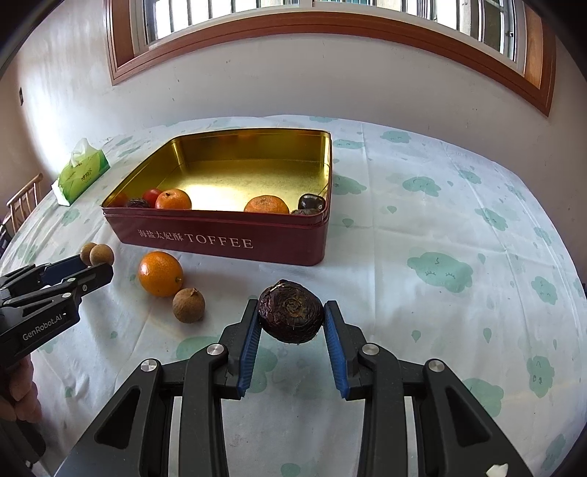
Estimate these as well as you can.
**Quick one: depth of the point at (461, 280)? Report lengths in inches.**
Close to 6.5 inches.

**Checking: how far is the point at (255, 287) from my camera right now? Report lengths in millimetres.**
Approximately 171 millimetres.

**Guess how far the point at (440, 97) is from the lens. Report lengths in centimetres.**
Somewhere near 39.3 centimetres.

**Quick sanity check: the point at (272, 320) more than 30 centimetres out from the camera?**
no

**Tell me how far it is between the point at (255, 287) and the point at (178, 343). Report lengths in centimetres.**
It comes to 7.4 centimetres.

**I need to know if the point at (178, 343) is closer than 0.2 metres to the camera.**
yes

